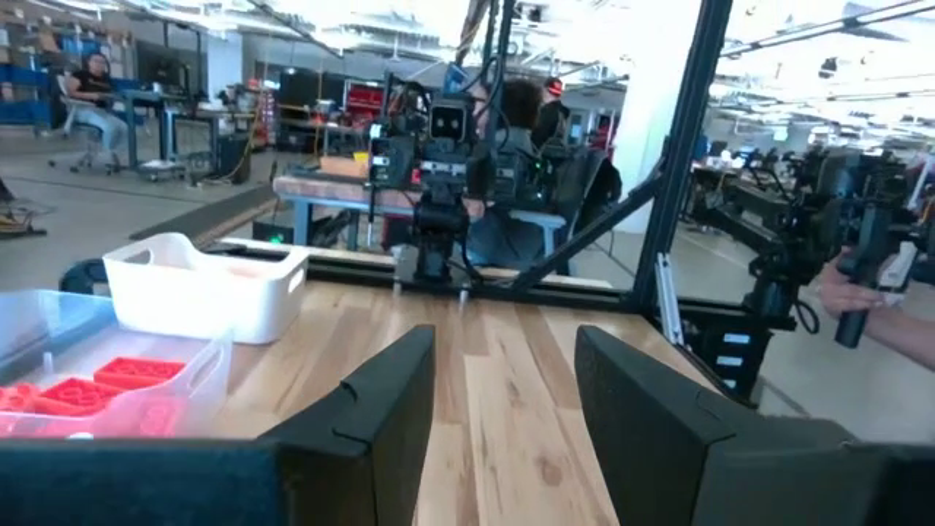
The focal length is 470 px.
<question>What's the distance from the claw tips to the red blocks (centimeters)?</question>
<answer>about 41.0 centimeters</answer>
